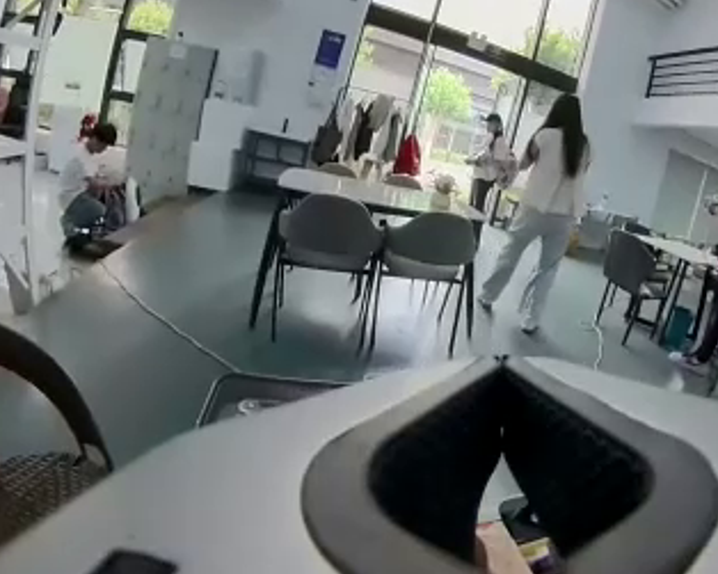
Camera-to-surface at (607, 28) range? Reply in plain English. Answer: About 331 cm.
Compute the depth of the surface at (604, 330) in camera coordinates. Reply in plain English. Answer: About 227 cm.
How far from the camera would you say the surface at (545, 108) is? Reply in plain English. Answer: Roughly 415 cm from the viewpoint.
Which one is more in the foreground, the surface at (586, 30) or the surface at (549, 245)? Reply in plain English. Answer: The surface at (549, 245), by the look of it.
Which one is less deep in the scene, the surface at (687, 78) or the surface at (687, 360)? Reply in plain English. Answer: Looks like the surface at (687, 360).
